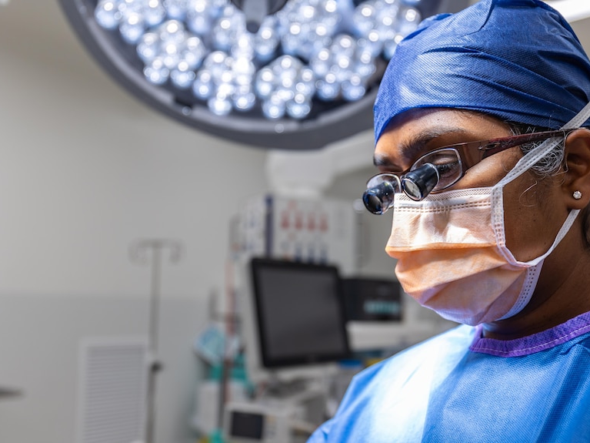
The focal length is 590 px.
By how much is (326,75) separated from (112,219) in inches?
127

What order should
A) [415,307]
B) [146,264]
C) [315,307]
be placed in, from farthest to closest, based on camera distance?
[146,264]
[415,307]
[315,307]

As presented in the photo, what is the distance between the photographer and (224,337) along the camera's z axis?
13.8ft

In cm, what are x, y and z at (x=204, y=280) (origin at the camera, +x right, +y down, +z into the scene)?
(-70, 45, 455)

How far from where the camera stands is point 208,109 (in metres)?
1.13

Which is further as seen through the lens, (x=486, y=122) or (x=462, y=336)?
(x=462, y=336)

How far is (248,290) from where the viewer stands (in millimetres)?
2051

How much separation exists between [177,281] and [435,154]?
150 inches

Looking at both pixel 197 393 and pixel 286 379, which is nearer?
pixel 286 379

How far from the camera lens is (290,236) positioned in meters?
2.91

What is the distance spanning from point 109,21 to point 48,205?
3.02 metres

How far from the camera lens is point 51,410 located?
371 centimetres

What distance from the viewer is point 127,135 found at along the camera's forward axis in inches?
165

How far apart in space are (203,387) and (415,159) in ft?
12.0

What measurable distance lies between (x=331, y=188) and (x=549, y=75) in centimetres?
423

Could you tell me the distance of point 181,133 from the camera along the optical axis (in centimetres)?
449

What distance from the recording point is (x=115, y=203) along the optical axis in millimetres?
4072

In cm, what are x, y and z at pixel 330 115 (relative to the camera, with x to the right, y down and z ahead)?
(7, -20, 113)

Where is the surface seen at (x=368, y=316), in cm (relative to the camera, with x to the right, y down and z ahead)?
(36, 46, 288)

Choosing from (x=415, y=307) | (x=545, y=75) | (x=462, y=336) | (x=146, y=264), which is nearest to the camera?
(x=545, y=75)

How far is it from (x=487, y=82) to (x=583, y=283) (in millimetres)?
297

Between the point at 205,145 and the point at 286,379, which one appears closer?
the point at 286,379

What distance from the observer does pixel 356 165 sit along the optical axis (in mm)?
3813
